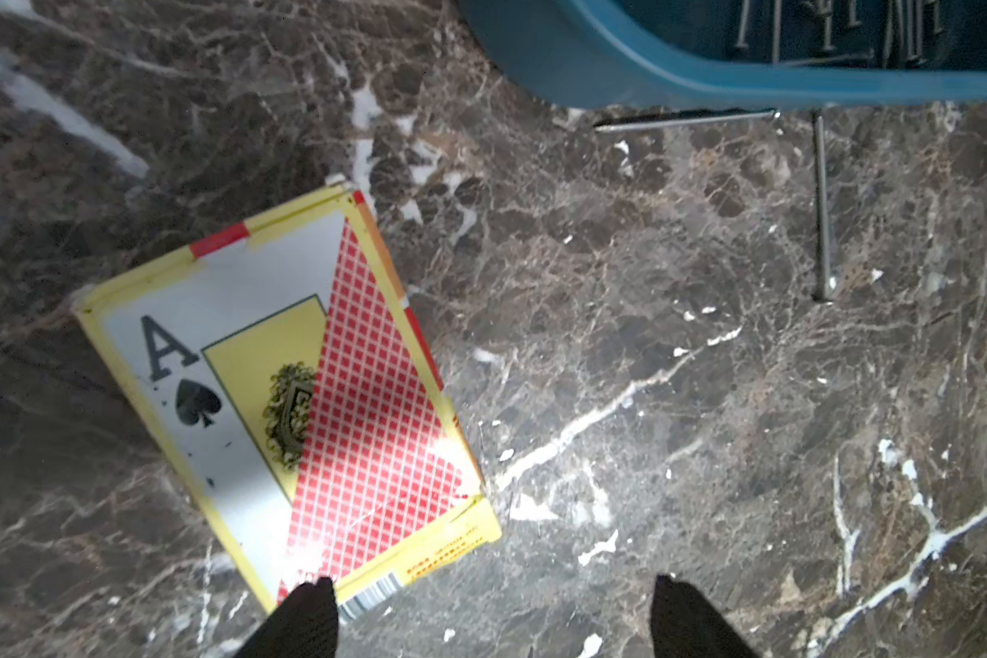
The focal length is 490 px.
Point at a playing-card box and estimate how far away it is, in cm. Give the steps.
Pixel: (261, 346)
Opposite edges: (211, 236), (370, 606)
Size in the image = √((370 - 211)² + (606 - 236)²) = 403 px
Physical size ≈ 10.0 cm
Distance from the camera = focal length × physical size / size in the image = 490 × 10.0 / 403 = 12.2 cm
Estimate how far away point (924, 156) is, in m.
0.217
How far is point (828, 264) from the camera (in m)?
0.201
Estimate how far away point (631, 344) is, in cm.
17.7
